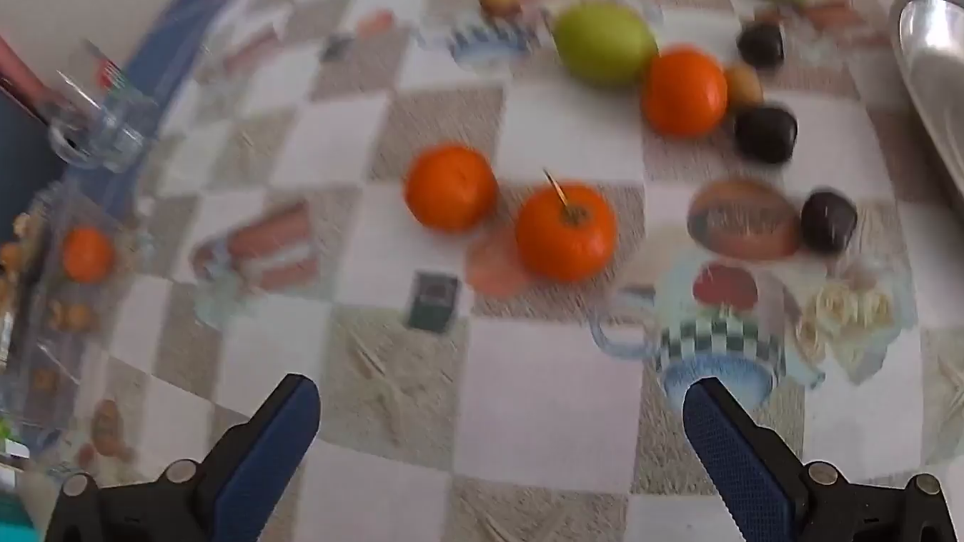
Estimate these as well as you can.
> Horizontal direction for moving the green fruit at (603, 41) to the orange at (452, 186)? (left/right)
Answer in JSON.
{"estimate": "left"}
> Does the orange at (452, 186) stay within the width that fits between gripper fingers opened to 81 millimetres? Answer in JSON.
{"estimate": true}
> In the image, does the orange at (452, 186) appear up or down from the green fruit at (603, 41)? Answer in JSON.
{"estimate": "down"}
